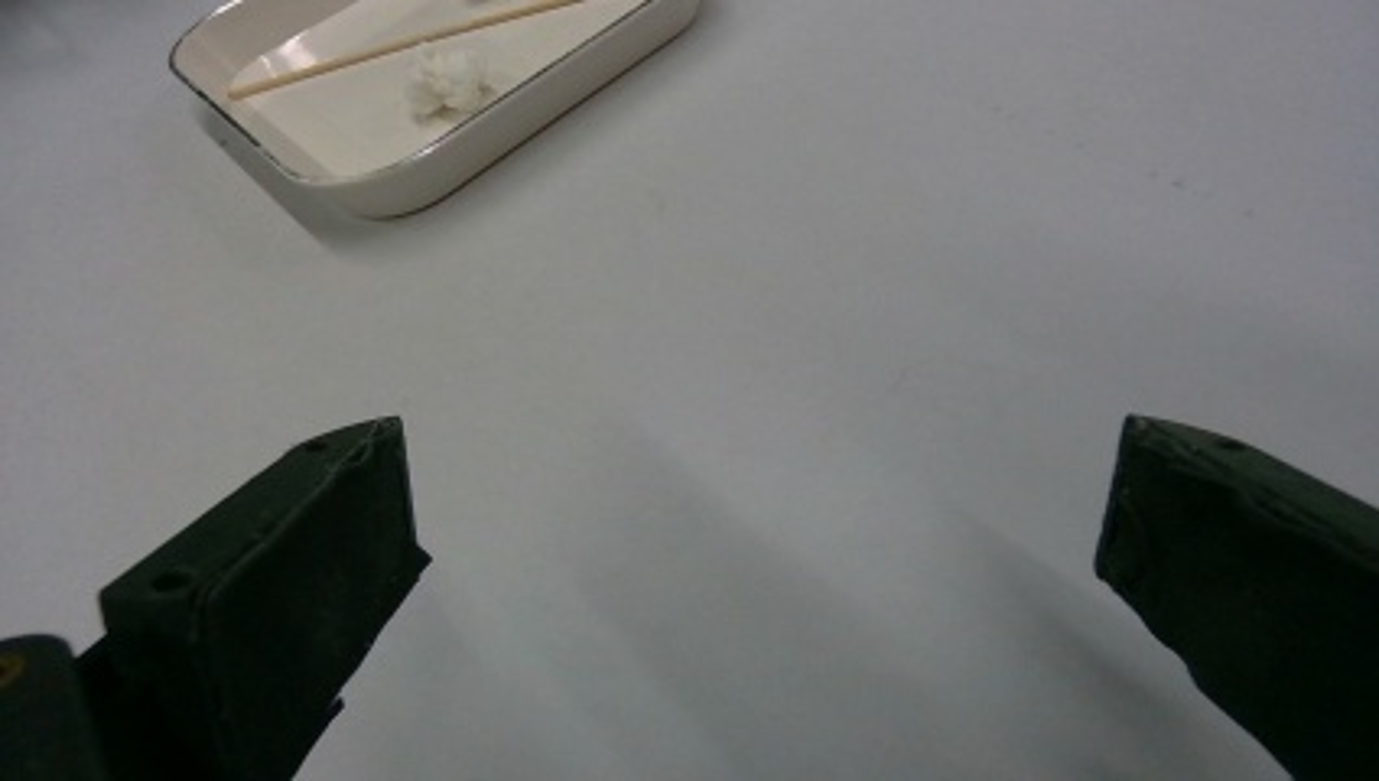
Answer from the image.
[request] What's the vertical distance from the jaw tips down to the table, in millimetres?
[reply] 20
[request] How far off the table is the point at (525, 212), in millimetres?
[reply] 0
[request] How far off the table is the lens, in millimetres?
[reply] 115
